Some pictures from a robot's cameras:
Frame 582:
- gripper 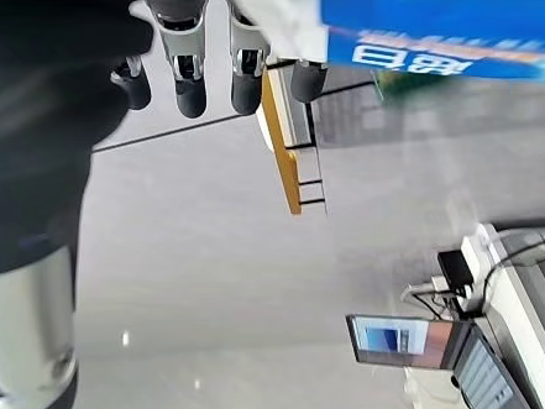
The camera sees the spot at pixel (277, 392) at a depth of 1.301 metres.
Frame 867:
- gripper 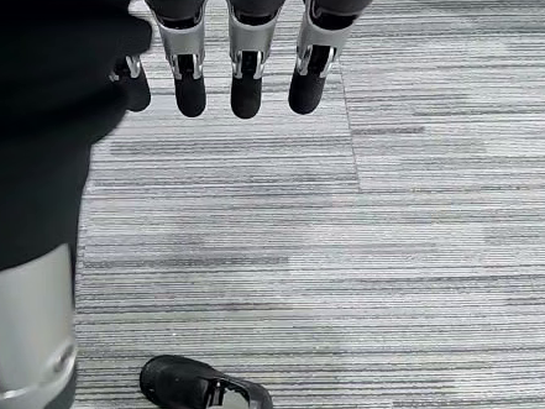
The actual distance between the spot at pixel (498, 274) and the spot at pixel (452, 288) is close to 0.076 metres.
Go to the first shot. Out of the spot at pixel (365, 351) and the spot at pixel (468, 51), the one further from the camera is the spot at pixel (365, 351).
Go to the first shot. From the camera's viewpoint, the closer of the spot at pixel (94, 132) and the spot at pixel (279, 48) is the spot at pixel (94, 132).
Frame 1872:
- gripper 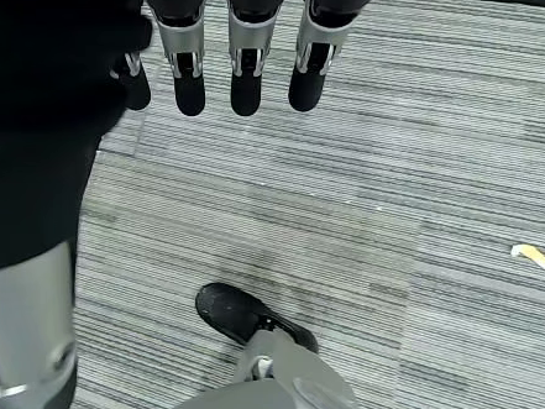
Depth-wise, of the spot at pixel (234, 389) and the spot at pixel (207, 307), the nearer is the spot at pixel (234, 389).
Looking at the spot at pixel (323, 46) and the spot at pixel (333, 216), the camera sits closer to the spot at pixel (323, 46).
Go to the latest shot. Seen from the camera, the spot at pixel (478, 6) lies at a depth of 0.681 metres.
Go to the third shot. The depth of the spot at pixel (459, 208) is 0.616 metres.
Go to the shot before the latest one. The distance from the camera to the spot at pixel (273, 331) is 0.581 metres.
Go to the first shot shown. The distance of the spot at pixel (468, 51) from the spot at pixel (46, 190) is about 0.109 metres.
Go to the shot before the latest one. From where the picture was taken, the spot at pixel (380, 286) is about 0.624 metres away.
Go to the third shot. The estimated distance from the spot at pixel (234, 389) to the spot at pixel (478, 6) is 0.723 metres.
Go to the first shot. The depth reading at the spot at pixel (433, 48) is 0.112 metres.
